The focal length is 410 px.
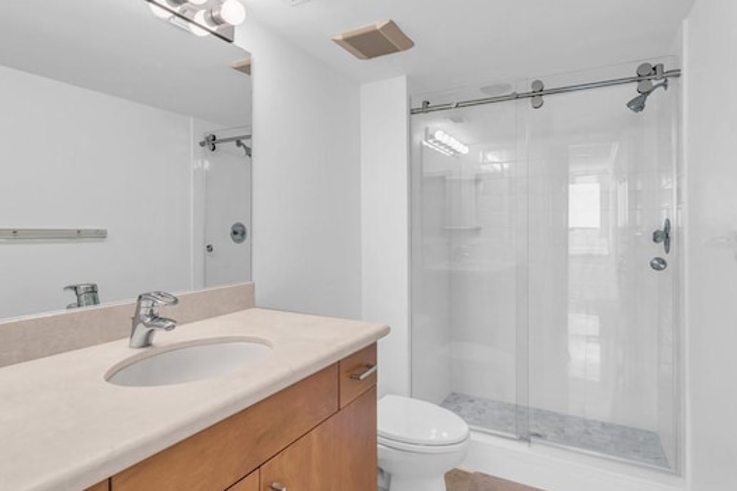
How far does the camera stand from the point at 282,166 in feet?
6.08

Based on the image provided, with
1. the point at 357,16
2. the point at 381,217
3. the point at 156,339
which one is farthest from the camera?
the point at 381,217

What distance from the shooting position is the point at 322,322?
1.38 meters

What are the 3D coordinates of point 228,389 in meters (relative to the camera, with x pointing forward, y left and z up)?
(0.81, 0.27, -0.28)

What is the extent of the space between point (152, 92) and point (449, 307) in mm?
2184

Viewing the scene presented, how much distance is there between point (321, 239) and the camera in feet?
6.98

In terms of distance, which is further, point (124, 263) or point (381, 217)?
point (381, 217)

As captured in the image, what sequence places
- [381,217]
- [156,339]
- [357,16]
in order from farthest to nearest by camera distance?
[381,217] > [357,16] > [156,339]

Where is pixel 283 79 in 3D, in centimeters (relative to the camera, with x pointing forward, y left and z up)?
(186, 39, 77)

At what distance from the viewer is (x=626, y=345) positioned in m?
2.46

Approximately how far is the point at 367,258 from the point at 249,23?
4.52 feet

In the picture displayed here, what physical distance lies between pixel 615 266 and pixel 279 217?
1.98 meters

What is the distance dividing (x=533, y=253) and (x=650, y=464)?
1.20 metres

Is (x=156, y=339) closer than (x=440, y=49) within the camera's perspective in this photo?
Yes

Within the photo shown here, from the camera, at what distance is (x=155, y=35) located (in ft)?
4.49

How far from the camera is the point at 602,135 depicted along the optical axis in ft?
7.89

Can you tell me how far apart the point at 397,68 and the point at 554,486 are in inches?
90.5

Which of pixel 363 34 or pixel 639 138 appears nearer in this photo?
pixel 363 34

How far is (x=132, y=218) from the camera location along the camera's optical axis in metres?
1.29

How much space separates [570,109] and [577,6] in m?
0.97

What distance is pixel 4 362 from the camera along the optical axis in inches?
38.7

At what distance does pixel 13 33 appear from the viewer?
40.5 inches

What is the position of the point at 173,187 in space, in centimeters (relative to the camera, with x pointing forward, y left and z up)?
(141, 68, 20)
